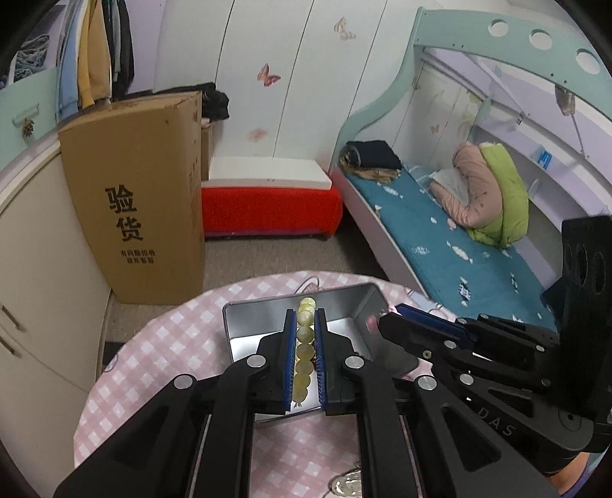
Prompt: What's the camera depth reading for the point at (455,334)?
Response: 0.114 meters

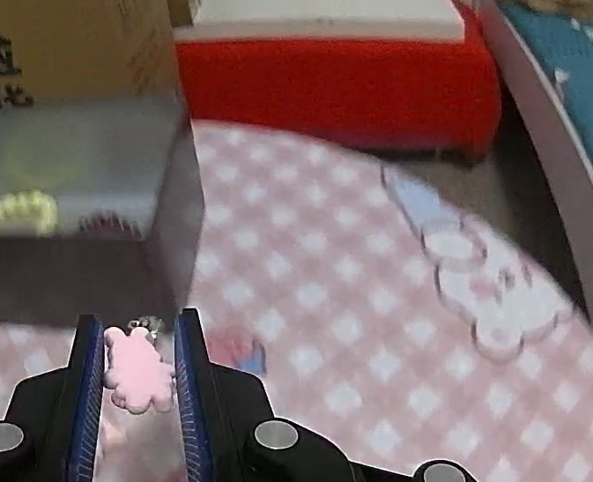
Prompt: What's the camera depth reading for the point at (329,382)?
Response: 0.226 meters

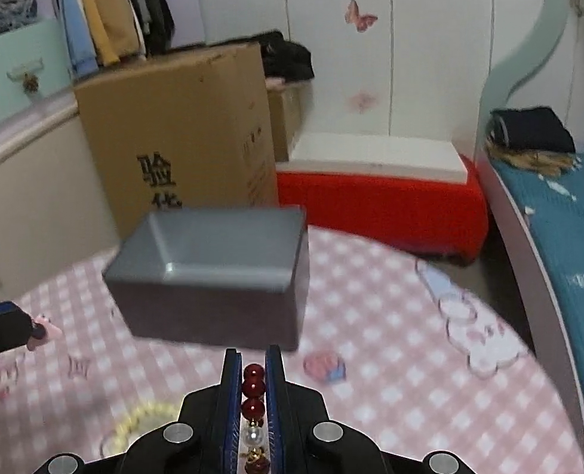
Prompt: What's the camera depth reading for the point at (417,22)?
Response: 1.193 meters

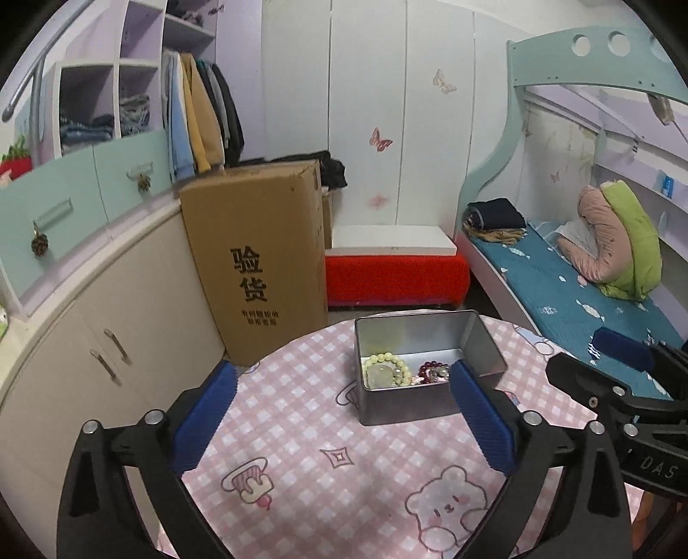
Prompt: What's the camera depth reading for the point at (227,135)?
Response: 1.006 meters

